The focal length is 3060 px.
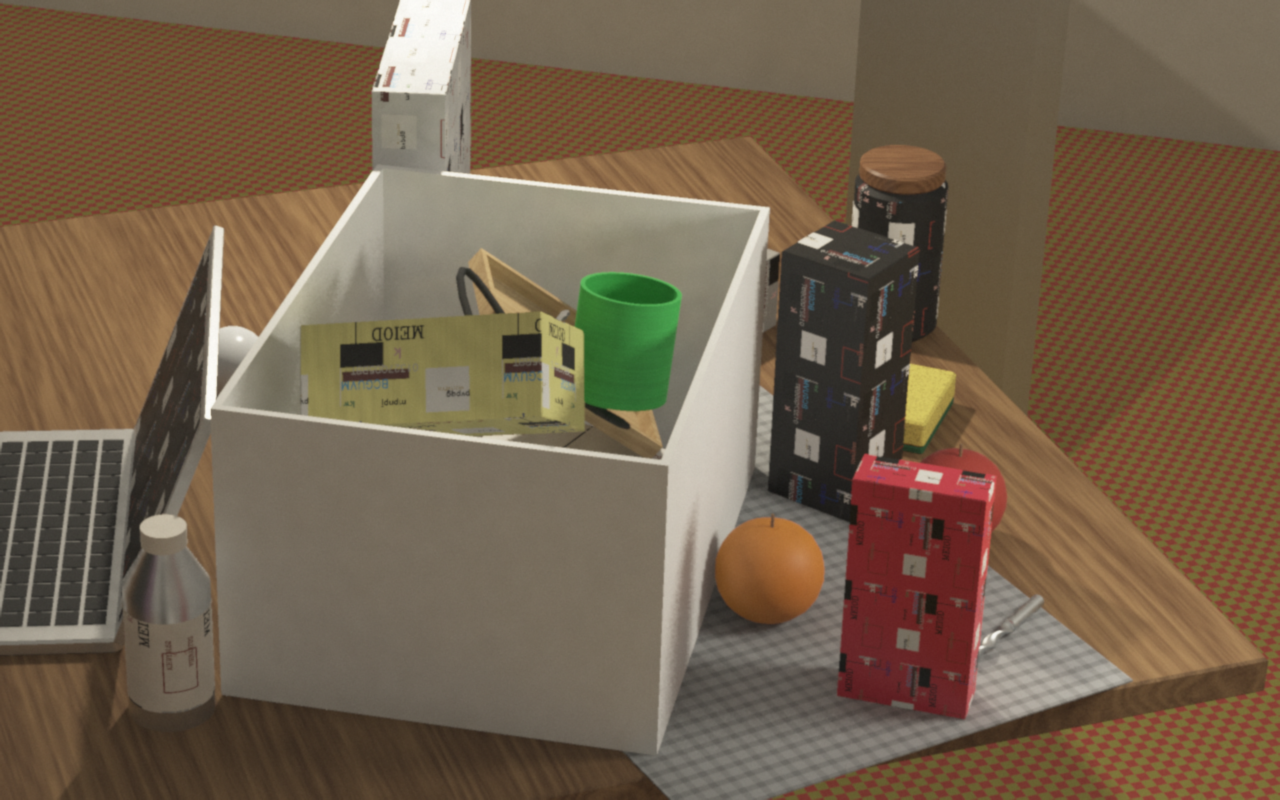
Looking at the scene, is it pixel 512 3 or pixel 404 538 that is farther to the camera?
pixel 512 3

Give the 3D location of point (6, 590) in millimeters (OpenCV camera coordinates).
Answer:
(-446, 134, 2156)

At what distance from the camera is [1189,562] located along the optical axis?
12.502ft

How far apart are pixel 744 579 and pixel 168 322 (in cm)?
65.9

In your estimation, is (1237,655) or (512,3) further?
(512,3)

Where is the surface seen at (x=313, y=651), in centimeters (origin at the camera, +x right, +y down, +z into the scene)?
(-21.7, 16.7, 203.9)

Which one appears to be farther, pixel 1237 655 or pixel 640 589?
pixel 1237 655

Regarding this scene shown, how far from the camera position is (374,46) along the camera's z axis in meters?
5.239

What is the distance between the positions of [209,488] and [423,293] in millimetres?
221

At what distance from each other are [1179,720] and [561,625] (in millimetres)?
1665

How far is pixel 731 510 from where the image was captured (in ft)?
7.411

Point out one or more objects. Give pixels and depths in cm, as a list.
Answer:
- bottle [168, 631]: 199.5 cm
- laptop [103, 492]: 228.1 cm

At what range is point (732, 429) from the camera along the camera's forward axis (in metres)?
2.208

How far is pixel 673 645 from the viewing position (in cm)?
204.0

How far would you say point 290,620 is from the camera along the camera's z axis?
79.98 inches

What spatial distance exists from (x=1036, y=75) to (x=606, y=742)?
1.799 metres

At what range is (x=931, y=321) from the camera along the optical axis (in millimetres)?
2566

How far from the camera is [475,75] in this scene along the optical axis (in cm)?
513.8
